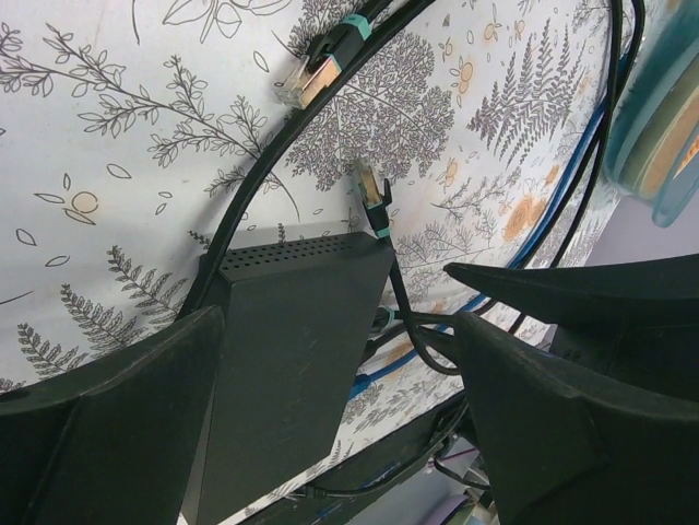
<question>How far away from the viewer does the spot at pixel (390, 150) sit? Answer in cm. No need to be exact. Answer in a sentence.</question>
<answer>The camera is separated from the spot at pixel (390, 150) by 22 centimetres.</answer>
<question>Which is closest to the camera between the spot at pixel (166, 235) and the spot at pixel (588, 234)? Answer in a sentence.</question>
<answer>Measured from the camera, the closer of the spot at pixel (166, 235) and the spot at pixel (588, 234) is the spot at pixel (166, 235).</answer>
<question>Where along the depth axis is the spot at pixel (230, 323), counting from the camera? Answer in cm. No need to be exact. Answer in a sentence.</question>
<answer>The image puts the spot at pixel (230, 323) at a depth of 17 centimetres.</answer>
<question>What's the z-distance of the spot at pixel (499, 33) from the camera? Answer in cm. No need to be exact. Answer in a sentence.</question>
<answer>The camera sees the spot at pixel (499, 33) at a depth of 24 centimetres.</answer>
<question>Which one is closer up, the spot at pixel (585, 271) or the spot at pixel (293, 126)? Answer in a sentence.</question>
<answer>Comparing how far the spot at pixel (585, 271) and the spot at pixel (293, 126) are from the camera, the nearer is the spot at pixel (293, 126).</answer>
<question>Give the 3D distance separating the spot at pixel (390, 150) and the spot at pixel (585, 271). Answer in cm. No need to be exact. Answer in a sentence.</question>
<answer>The estimated distance from the spot at pixel (585, 271) to the spot at pixel (390, 150) is 11 centimetres.</answer>
